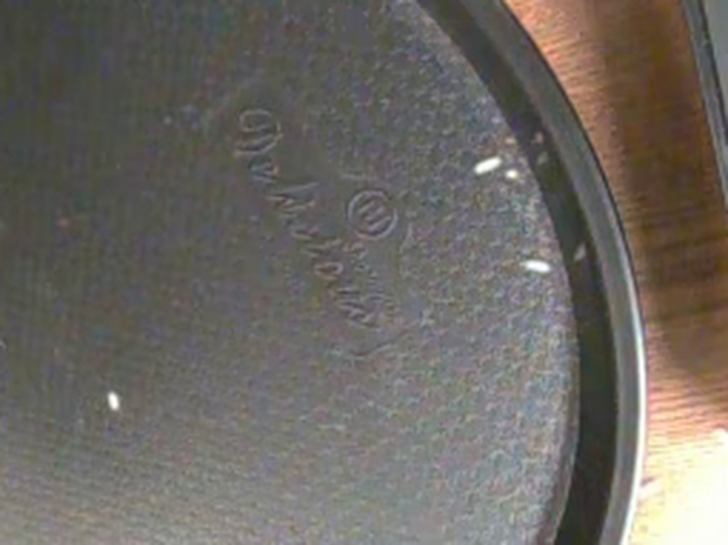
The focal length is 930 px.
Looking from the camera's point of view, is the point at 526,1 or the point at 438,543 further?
the point at 438,543

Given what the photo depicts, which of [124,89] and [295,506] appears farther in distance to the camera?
[295,506]

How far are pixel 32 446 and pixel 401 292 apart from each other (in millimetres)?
142

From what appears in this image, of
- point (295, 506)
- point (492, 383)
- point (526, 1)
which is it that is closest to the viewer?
point (526, 1)

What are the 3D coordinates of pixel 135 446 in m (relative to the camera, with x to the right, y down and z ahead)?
(-0.077, 0.058, 0.302)

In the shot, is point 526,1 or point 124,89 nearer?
point 526,1

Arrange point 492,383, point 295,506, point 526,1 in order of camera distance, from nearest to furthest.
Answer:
1. point 526,1
2. point 492,383
3. point 295,506

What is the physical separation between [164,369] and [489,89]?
13.2 cm

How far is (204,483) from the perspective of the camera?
30.0cm

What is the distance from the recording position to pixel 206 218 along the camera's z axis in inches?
11.00

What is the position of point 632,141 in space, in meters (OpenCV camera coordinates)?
(0.069, -0.034, 0.257)

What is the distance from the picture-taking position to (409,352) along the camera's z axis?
0.908 feet

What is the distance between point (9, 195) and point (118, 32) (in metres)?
0.065

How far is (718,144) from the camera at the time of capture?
232mm

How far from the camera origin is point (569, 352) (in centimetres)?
26.8

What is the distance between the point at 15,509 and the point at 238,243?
0.134 metres

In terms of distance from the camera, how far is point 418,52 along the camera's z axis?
257 millimetres

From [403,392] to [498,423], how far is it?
0.093ft

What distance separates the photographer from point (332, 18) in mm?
259

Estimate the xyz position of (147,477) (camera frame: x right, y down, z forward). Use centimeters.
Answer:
(-7.3, 6.9, 30.4)

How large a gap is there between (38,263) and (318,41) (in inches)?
4.59

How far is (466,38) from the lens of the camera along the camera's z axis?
0.814 feet

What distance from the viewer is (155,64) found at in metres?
0.271
